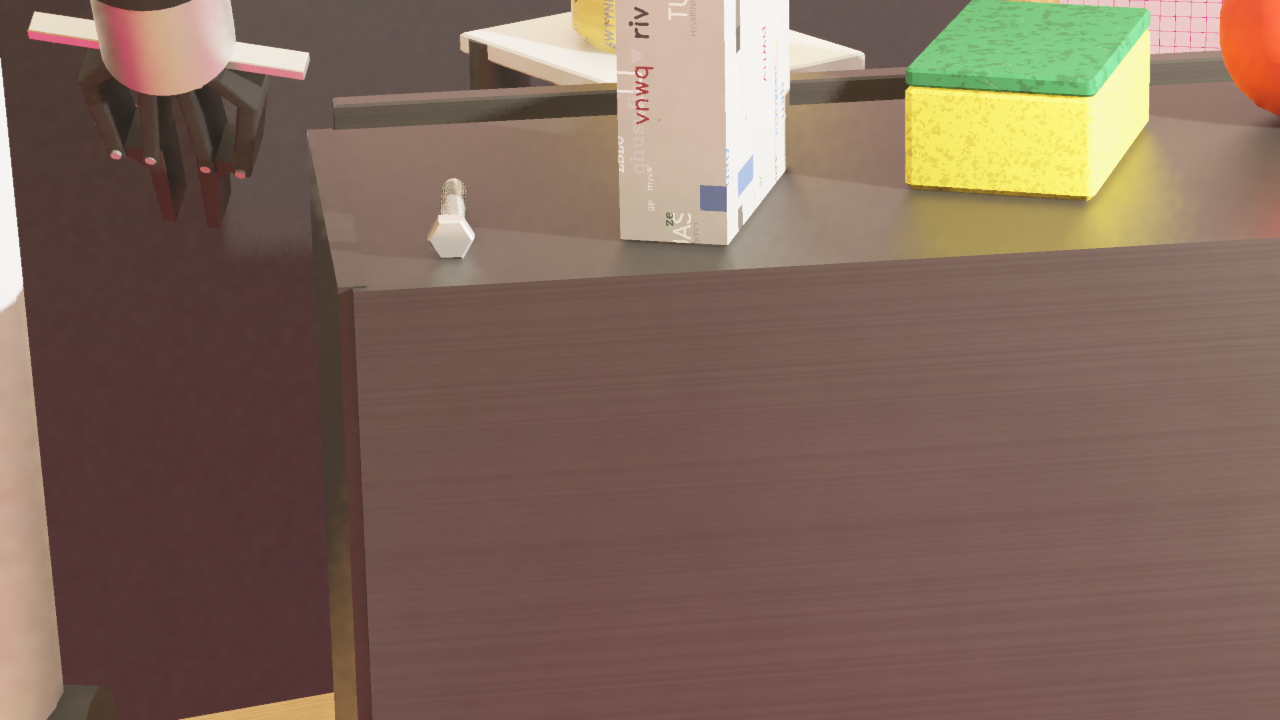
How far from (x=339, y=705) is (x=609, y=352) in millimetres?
233

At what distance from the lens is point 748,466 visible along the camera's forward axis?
127.0cm

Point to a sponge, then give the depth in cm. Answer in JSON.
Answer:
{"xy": [1027, 99], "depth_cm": 130.3}

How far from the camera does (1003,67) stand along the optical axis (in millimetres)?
1310

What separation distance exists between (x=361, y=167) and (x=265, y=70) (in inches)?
12.76

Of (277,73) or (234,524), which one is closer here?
(277,73)

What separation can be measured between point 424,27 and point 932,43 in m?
0.687

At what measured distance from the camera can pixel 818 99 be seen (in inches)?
59.00

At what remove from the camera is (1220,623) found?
4.289ft

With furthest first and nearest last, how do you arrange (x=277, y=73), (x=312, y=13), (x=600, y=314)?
1. (x=312, y=13)
2. (x=277, y=73)
3. (x=600, y=314)

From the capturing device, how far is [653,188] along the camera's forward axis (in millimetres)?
1269

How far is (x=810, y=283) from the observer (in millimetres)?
1253

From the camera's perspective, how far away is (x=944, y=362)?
126.7 centimetres

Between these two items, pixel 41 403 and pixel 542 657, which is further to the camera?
pixel 41 403

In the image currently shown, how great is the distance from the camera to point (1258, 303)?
1.274 m

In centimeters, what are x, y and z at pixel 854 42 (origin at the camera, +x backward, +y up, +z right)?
(-208.6, 16.1, 10.8)

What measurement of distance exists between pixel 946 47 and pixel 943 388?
128 millimetres

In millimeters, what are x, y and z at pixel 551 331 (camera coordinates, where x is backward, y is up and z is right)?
(-1247, 9, -27)
